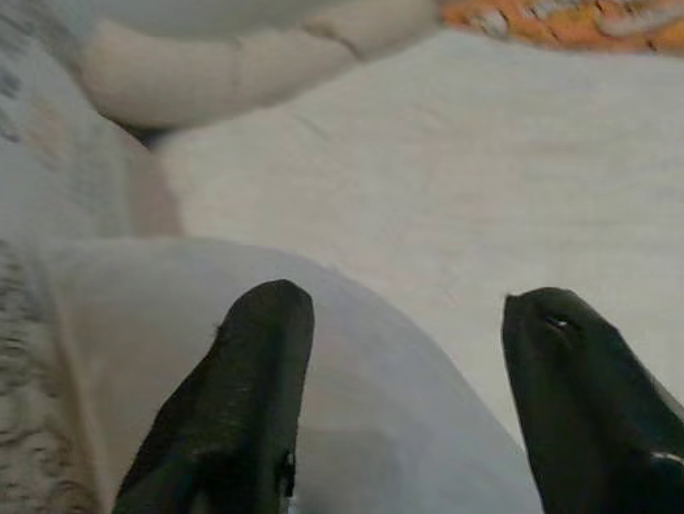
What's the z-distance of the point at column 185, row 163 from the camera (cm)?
approximately 89.3 centimeters
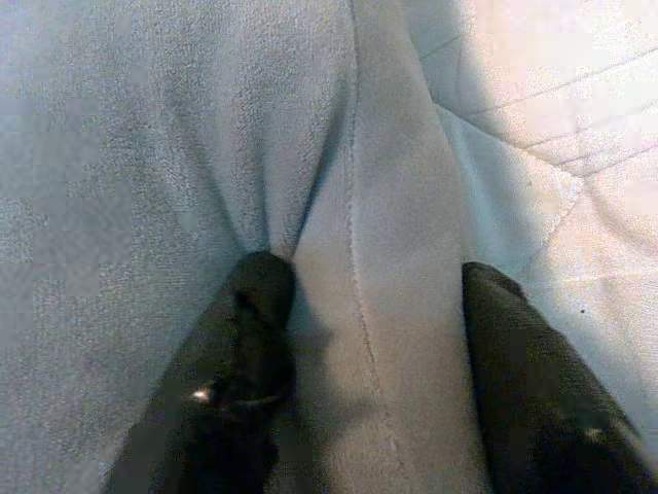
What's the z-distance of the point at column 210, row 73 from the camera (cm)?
approximately 9.1 centimeters
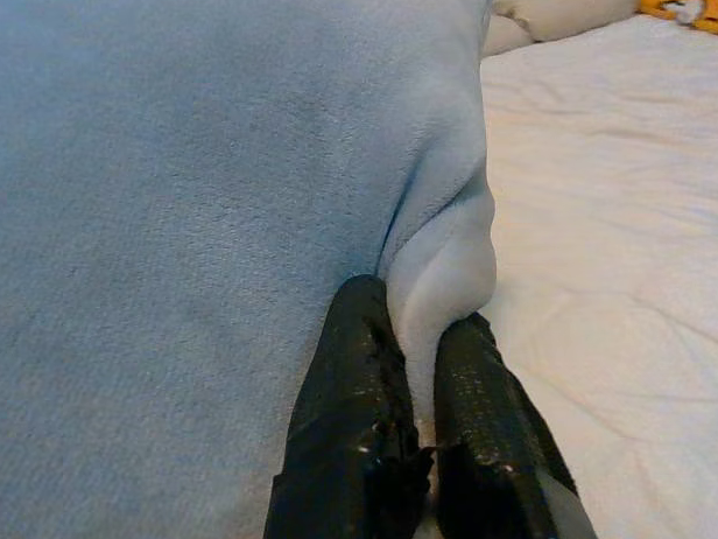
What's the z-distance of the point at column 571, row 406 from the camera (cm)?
approximately 31.0 centimeters
